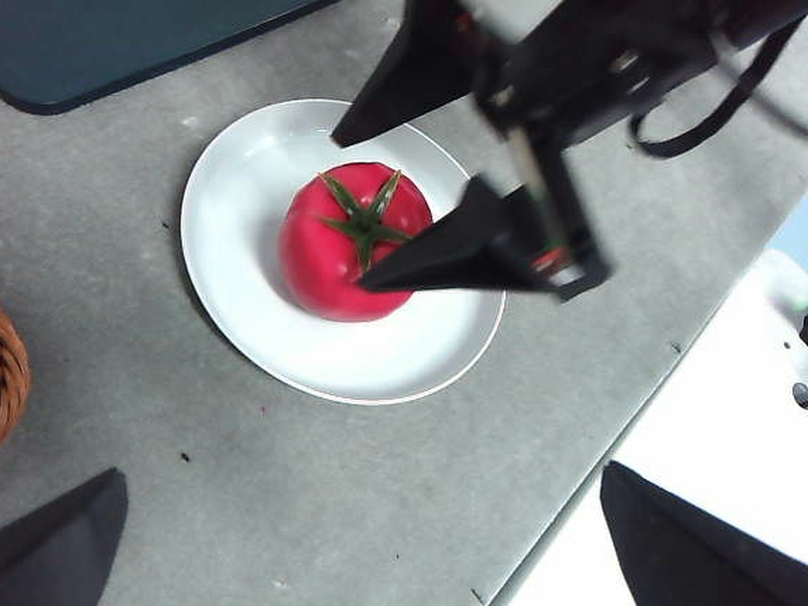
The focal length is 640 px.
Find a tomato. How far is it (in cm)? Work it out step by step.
Position in the image: (358, 211)
Edge pixels: (329, 319), (374, 163)
Size in pixels = √((374 - 329)² + (319 - 163)²) = 162 px
True size ≈ 8.2 cm
Distance = focal length · true size / size in pixels = 640 · 8.2 / 162 = 32.4 cm
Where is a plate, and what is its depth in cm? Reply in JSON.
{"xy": [401, 356], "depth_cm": 35.5}
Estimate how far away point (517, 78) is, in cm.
22.3
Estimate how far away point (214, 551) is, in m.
0.290
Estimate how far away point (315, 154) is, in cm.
38.5
